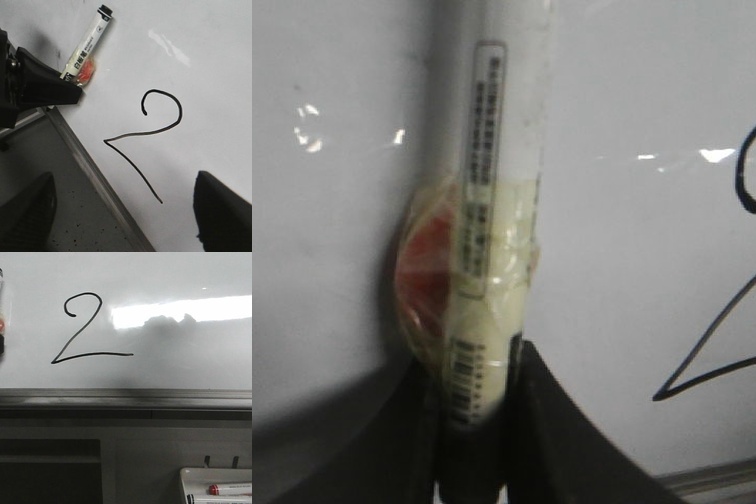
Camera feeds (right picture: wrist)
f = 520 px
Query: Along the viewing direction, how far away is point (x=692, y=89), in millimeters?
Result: 110mm.
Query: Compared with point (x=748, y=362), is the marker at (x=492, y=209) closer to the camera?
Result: yes
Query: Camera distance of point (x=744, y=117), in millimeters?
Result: It's 118mm away.
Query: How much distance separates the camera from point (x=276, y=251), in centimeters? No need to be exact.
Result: The camera is 9cm from point (x=276, y=251).
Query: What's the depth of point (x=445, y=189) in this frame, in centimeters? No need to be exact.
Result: 9cm.
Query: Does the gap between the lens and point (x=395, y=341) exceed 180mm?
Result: no
